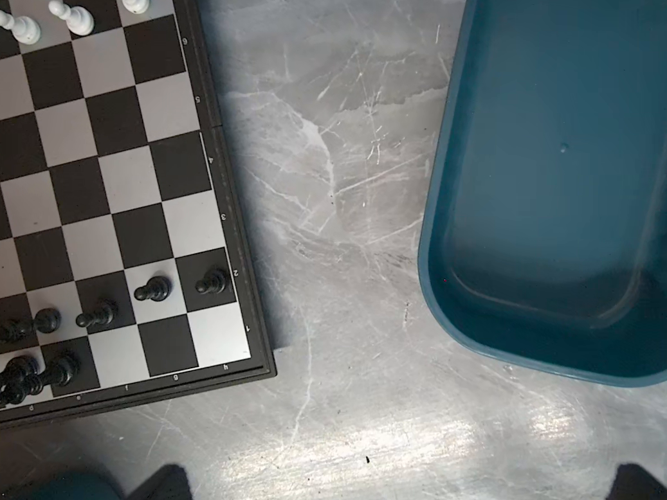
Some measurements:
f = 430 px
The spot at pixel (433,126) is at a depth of 28.6 cm.
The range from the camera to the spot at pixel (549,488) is 28.8 cm.
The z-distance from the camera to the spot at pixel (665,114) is 25.0 cm.
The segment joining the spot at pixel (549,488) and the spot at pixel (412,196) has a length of 21.5 cm.
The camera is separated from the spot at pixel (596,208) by 26.4 cm.
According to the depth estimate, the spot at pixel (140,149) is 30.7 cm from the camera.
